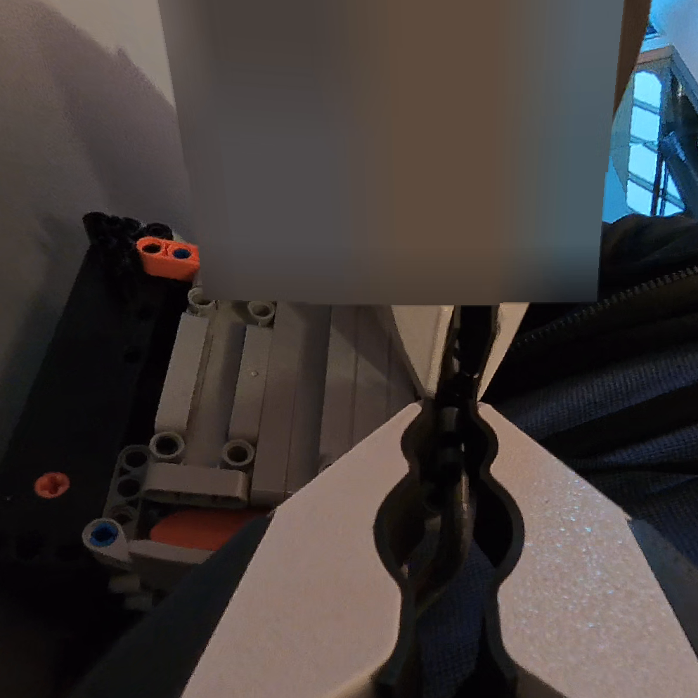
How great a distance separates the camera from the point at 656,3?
417.8cm

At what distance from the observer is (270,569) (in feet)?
0.273

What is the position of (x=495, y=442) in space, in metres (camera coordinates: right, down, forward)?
(0.030, 0.020, 0.110)

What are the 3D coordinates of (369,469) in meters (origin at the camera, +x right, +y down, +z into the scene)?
(0.004, 0.024, 0.105)

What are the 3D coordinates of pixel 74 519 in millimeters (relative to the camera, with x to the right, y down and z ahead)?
(-61, 41, 138)

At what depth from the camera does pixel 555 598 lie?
0.070 meters

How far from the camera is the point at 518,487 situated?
9.5cm

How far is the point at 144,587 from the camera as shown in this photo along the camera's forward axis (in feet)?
0.461

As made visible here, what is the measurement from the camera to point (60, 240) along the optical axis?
227mm

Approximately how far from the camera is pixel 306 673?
65mm

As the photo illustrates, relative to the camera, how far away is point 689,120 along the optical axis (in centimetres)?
389.7

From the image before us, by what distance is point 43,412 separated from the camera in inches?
6.17
